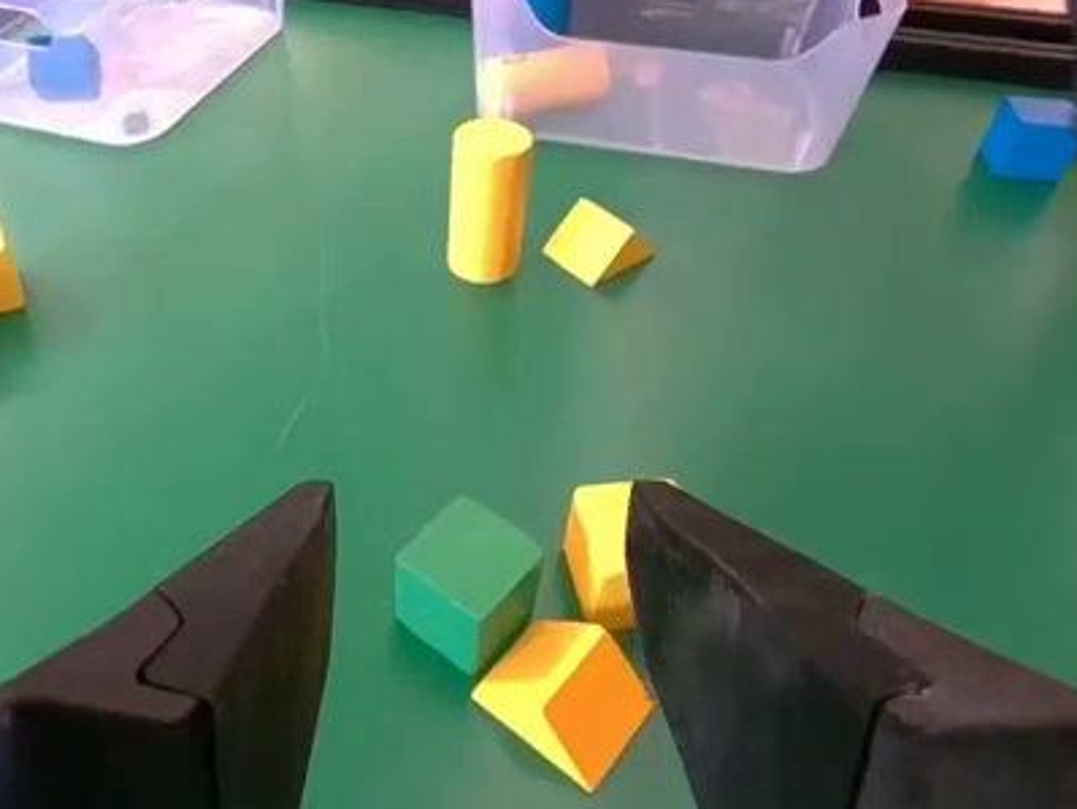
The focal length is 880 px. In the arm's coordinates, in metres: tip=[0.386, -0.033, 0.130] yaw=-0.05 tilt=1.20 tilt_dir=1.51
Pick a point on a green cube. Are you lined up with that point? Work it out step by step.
Green cube: at (469, 580)
Spot straight below the gripper: below the image
Error right in the image: about 0.006 m
Error up in the image: about 0.066 m
Image right, in the arm's axes = (cos(yaw), sin(yaw)) = (cos(-0.05), sin(-0.05)) = (0.999, -0.050)
Image up, in the arm's axes = (-sin(yaw), cos(yaw)) = (0.050, 0.999)
Move = error right * image right + error up * image up = 0.006 * (0.999, -0.050) + 0.066 * (0.050, 0.999) = (0.009, 0.066) m
New position = tip + move = (0.386, -0.033) + (0.009, 0.066) = (0.395, 0.033) m
Distance to move = sqrt(0.009^2 + 0.066^2) = 0.067 m
Lined up (within 0.02 m)? 0.067 >= 0.02, so no
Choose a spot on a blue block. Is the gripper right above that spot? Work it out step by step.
Blue block: at (1026, 142)
Spot straight below the gripper: below the image
Error right in the image: about 0.288 m
Error up in the image: about 0.320 m
Image right, in the arm's axes = (cos(yaw), sin(yaw)) = (cos(-0.05), sin(-0.05)) = (0.999, -0.050)
Image up, in the arm's axes = (-sin(yaw), cos(yaw)) = (0.050, 0.999)
Move = error right * image right + error up * image up = 0.288 * (0.999, -0.050) + 0.320 * (0.050, 0.999) = (0.304, 0.305) m
New position = tip + move = (0.386, -0.033) + (0.304, 0.305) = (0.690, 0.272) m
Distance to move = sqrt(0.304^2 + 0.305^2) = 0.431 m
Lined up (within 0.02 m)? 0.431 >= 0.02, so no
